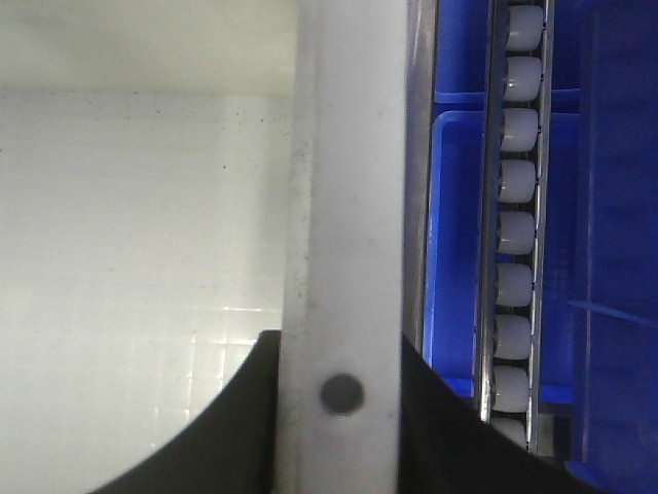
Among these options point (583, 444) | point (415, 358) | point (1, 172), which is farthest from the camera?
point (583, 444)

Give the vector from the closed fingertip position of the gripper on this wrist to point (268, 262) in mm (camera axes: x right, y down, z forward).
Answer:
(-36, -10, 179)

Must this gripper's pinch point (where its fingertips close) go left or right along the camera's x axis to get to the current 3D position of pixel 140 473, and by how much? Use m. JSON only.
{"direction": "left", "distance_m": 0.024}

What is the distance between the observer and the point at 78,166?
0.990 feet

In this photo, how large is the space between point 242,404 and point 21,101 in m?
0.303

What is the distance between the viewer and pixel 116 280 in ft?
0.971

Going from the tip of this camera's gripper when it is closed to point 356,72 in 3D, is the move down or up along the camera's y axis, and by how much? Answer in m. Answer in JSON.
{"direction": "up", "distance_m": 0.056}

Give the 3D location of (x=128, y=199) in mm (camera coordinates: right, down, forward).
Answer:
(-118, -18, 299)

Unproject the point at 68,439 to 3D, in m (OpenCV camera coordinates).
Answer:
(-0.149, 0.121, 0.293)

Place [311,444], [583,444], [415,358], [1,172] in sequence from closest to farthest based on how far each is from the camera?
[311,444] < [415,358] < [1,172] < [583,444]

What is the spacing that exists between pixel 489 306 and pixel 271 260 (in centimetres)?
16.0

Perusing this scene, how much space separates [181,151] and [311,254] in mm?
234

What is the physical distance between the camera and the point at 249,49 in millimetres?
238

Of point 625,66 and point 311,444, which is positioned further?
point 625,66

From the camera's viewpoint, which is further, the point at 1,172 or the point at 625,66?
the point at 625,66

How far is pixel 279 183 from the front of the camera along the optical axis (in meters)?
0.306

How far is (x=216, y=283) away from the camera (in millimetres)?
296

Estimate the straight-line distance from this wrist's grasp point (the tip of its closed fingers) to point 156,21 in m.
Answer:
0.168

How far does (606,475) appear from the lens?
29.9 centimetres

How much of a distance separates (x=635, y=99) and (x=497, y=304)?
15.9cm

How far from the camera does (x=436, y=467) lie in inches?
2.49

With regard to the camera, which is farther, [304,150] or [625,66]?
[625,66]

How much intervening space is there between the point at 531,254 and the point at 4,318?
33.7 cm

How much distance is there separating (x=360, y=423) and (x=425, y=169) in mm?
277

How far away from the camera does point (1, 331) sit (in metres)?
0.298

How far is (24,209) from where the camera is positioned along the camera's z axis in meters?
0.303

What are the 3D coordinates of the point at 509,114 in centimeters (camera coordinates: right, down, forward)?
(12.7, -8.1, 35.9)
